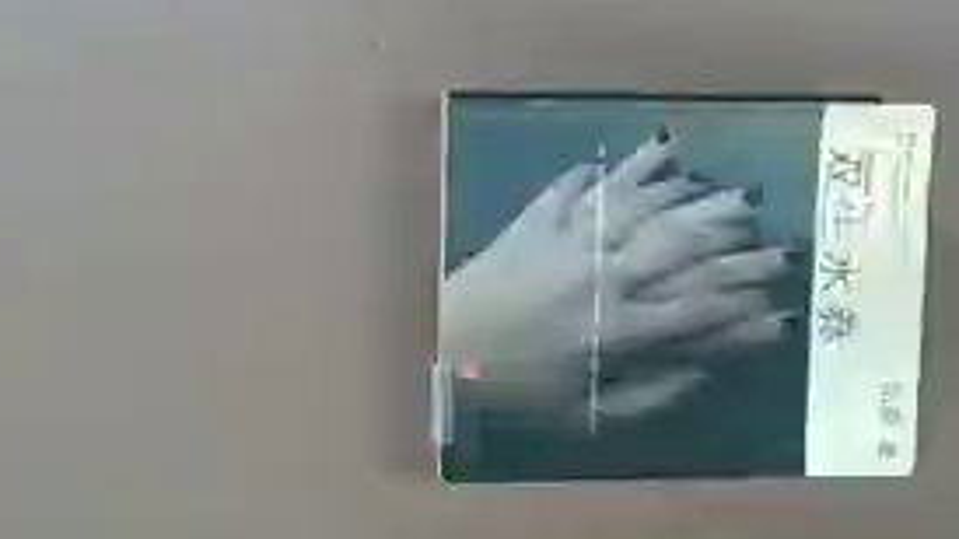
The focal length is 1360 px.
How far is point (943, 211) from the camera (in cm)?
60.1
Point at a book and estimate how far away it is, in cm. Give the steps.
Location: (684, 281)
Endpoints: (444, 286), (923, 294)
Apparent size = √((923 - 444)² + (294 - 286)²) = 479 px
Actual size ≈ 20.9 cm
Depth = focal length · actual size / apparent size = 1360 · 20.9 / 479 = 59.3 cm
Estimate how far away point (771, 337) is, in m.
0.587
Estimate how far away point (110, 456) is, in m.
0.610
